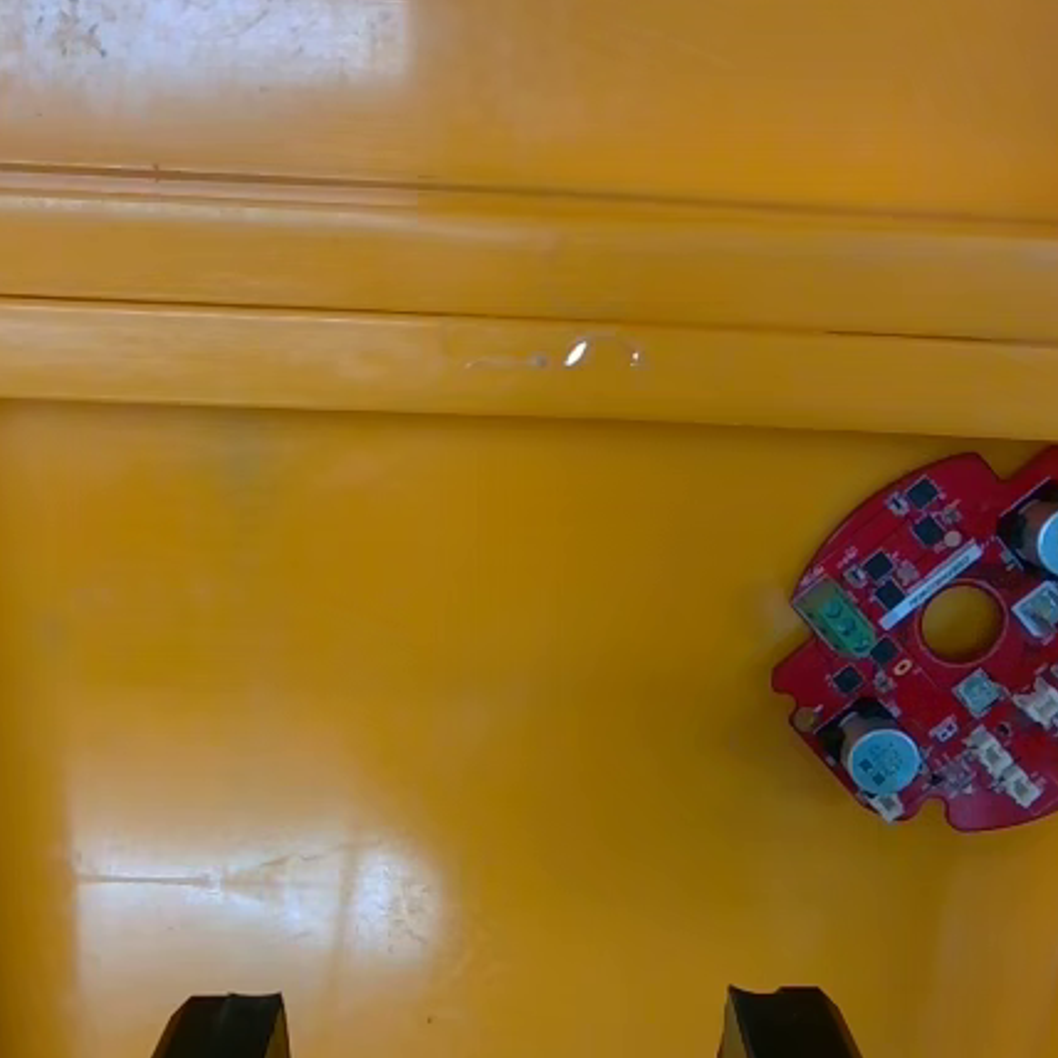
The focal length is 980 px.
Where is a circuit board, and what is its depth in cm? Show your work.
Pixel: (965, 639)
Edge pixels: (951, 458), (951, 824)
Span in the image = 824 - 458 = 366 px
True span ≈ 8.9 cm
Depth = focal length · true span / span in the image = 980 · 8.9 / 366 = 23.8 cm
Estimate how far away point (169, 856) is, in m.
0.252
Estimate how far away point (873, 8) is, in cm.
19.2
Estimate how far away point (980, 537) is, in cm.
22.3
